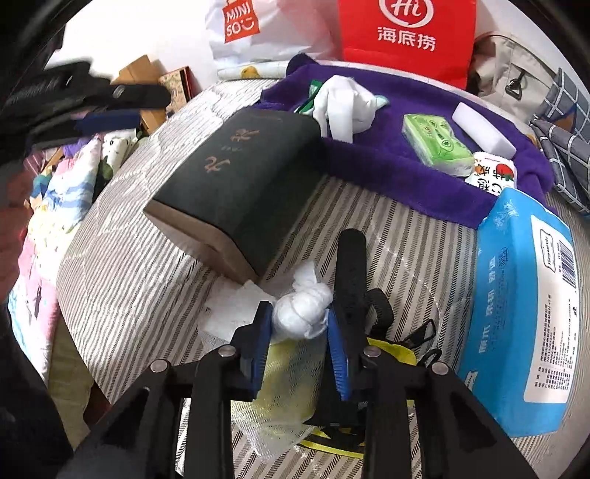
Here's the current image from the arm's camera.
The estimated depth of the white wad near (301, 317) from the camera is 4.4 in.
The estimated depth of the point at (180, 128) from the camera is 11.6 in.
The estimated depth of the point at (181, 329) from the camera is 5.9 in.
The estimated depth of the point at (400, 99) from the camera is 9.4 in.
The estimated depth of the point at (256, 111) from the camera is 6.2 in.
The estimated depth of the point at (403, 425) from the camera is 1.7 in.
